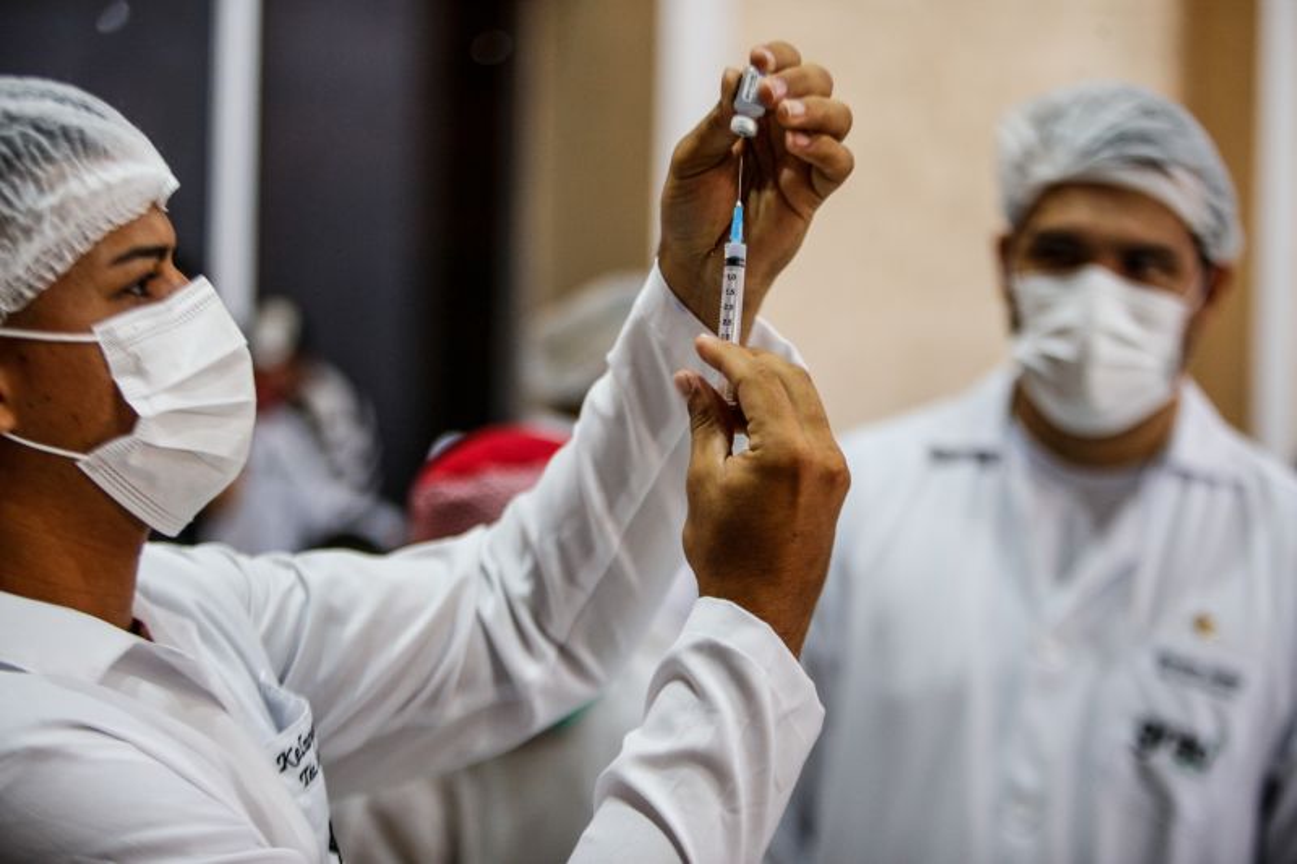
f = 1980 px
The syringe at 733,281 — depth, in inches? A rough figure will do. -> 47
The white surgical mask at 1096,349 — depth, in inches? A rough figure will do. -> 64
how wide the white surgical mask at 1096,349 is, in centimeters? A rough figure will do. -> 16
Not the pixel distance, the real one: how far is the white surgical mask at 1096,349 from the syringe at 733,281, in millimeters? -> 543
